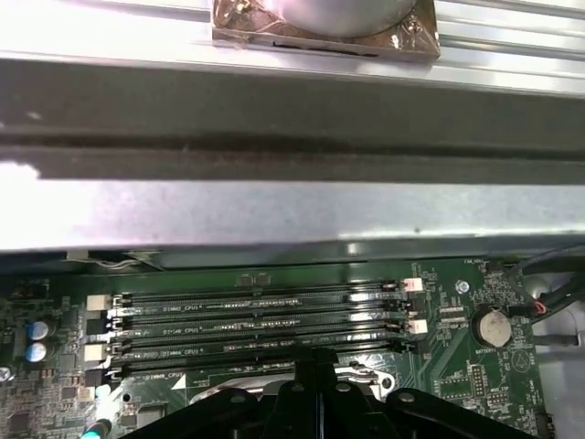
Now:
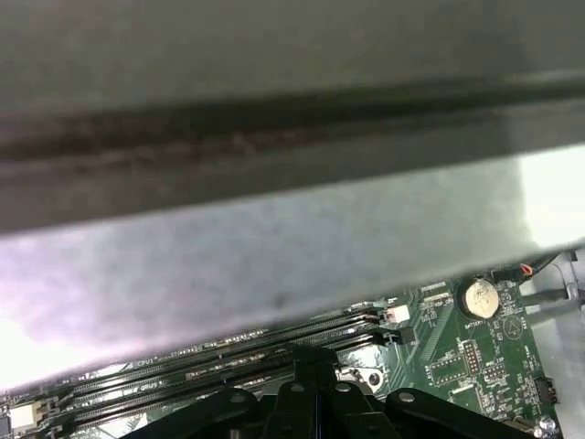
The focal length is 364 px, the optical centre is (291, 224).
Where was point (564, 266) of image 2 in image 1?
[578, 315]
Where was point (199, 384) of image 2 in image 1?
[234, 357]
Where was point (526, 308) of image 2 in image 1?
[536, 347]
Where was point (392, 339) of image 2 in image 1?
[408, 349]
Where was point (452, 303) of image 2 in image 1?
[467, 328]
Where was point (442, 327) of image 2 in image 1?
[455, 348]
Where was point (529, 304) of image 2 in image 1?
[540, 343]
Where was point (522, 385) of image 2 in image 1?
[523, 416]
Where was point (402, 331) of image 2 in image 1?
[419, 343]
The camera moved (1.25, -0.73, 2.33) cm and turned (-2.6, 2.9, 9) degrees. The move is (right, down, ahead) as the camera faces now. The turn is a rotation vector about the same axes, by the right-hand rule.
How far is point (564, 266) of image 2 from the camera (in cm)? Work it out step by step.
In image 1: (578, 315)
Lens distortion: small
Corrected for the turn = (578, 315) rotated by (2.6, -2.9, -9) degrees = (556, 252)
Parallax in y = 252 - 266 = -14 px
Pixels from centre = 252 - 224 = 28 px
Depth = (focal length · move down - pixels from centre · move ahead) / parallax = (364 · (-0.73) - 28 · 2.33) / (-14) = (-265.72 - 65.24) / (-14) = -330.96 / (-14) = 23.6 cm
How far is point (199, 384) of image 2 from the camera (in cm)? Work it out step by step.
In image 1: (234, 357)
Lens distortion: small
Corrected for the turn = (234, 357) rotated by (2.6, -2.9, -9) degrees = (236, 348)
Parallax in x = 236 - 199 = 37 px
Pixels from centre = 236 - 291 = -55 px
Depth = (focal length · move right - pixels from centre · move ahead) / parallax = (364 · 1.25 - (-55) · 2.33) / 37 = (455 - (-128.15)) / 37 = 583.15 / 37 = 15.8 cm
